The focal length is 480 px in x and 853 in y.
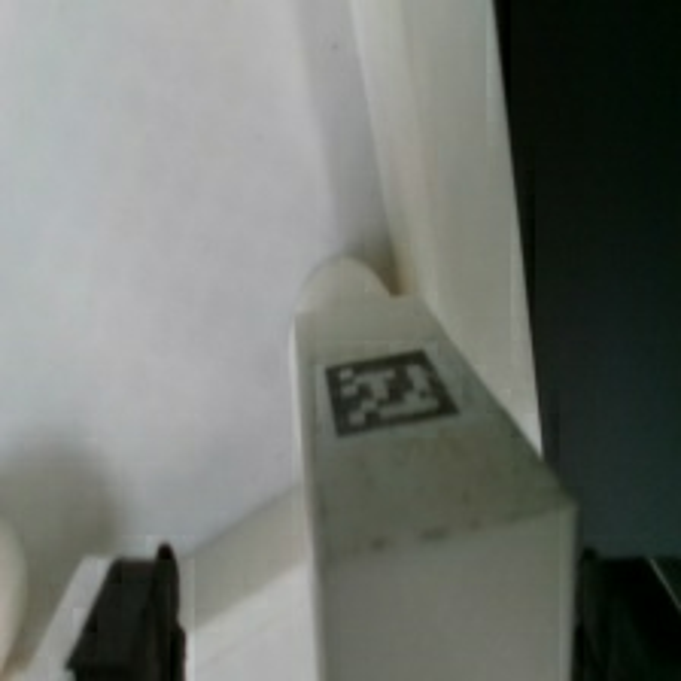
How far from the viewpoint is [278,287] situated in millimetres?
138

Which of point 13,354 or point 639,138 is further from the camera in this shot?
point 639,138

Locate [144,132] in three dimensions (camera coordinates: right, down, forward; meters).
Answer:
(-0.053, -0.030, 0.126)

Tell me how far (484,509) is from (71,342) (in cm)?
11.7

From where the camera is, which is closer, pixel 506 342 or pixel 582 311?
pixel 506 342

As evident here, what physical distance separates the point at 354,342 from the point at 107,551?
0.087 meters

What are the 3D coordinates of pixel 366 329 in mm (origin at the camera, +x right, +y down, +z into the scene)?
(5, -1, 116)

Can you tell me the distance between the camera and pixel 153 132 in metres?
0.127

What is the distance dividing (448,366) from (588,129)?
8.6 cm

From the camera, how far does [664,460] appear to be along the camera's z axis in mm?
172

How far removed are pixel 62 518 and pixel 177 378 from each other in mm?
41

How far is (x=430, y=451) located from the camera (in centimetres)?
7.1

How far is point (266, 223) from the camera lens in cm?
13.4

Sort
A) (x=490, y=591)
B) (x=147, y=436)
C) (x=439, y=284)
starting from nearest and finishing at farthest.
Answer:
(x=490, y=591), (x=439, y=284), (x=147, y=436)

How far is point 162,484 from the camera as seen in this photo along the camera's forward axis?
0.142m

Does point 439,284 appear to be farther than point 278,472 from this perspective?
No

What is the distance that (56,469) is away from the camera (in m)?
0.136

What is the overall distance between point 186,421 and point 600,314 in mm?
132

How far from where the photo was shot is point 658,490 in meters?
0.174

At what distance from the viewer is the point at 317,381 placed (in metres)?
0.097

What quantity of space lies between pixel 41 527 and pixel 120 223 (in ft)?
0.183

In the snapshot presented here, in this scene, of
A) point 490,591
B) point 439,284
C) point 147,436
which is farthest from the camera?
point 147,436

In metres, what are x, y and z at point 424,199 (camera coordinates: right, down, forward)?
(0.019, -0.018, 0.114)
